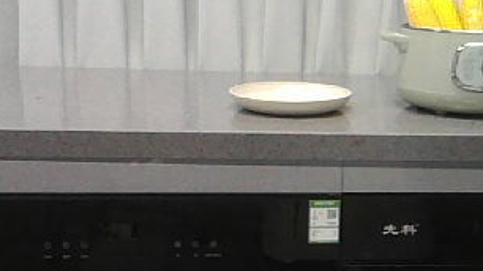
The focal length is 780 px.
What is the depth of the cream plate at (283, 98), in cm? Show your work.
True size ≈ 17.4 cm
Opposite edges: (234, 98), (348, 98)
Apparent size = 348 - 234 = 114 px
Distance = focal length * true size / apparent size = 780 * 17.4 / 114 = 119.1 cm
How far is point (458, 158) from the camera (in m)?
1.101
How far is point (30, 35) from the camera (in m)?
1.604
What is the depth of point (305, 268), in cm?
112.5
